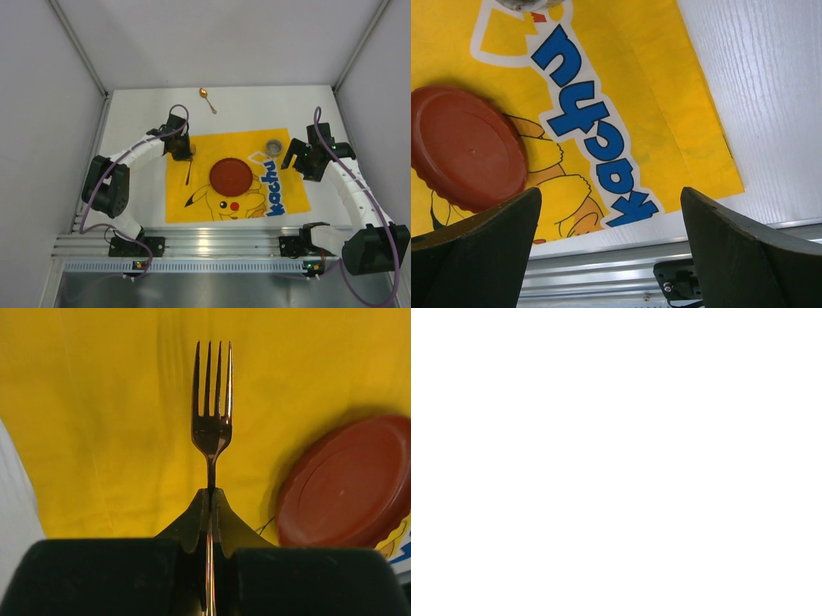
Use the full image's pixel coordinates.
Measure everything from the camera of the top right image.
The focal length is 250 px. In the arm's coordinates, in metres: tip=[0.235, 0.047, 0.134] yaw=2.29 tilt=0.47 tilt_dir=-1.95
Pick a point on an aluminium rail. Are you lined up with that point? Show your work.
Aluminium rail: pixel (603, 269)
Spot straight below the gripper: (638, 125)
Gap right in the picture: about -0.042 m
Gap up in the picture: about -0.237 m
Picture right, in the arm's axes = (cos(yaw), sin(yaw)) = (cos(2.29), sin(2.29)) = (-0.659, 0.752)
Picture up, in the arm's axes = (-sin(yaw), cos(yaw)) = (-0.752, -0.659)
Move = gap right * picture right + gap up * picture up = -0.042 * (-0.659, 0.752) + (-0.237) * (-0.752, -0.659) = (0.206, 0.125) m
Target = tip + move = (0.235, 0.047) + (0.206, 0.125) = (0.441, 0.172) m
Distance to move = sqrt(0.206^2 + 0.125^2) = 0.241 m
Lined up (within 0.02 m)? 0.241 >= 0.02, so no
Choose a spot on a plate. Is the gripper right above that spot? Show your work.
Plate: pixel (465, 147)
Spot straight below the gripper: (638, 125)
Gap right in the picture: about -0.216 m
Gap up in the picture: about -0.048 m
Picture right, in the arm's axes = (cos(yaw), sin(yaw)) = (cos(2.29), sin(2.29)) = (-0.659, 0.752)
Picture up, in the arm's axes = (-sin(yaw), cos(yaw)) = (-0.752, -0.659)
Move = gap right * picture right + gap up * picture up = -0.216 * (-0.659, 0.752) + (-0.048) * (-0.752, -0.659) = (0.178, -0.131) m
Target = tip + move = (0.235, 0.047) + (0.178, -0.131) = (0.413, -0.084) m
Distance to move = sqrt(0.178^2 + (-0.131)^2) = 0.221 m
Lined up (within 0.02 m)? 0.221 >= 0.02, so no
